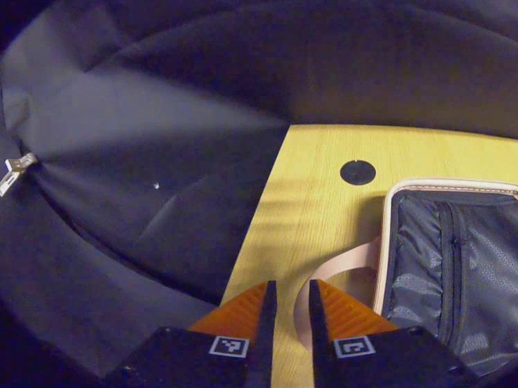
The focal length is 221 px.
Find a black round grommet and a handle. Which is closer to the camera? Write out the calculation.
Black round grommet: at (356, 172), depth ≈ 34.7 cm
Handle: at (327, 268), depth ≈ 21.6 cm
Comparison: 21.6 < 34.7
Closer to the camera: handle
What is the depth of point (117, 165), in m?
0.30
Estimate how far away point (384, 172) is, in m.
0.34
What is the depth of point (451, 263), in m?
0.18
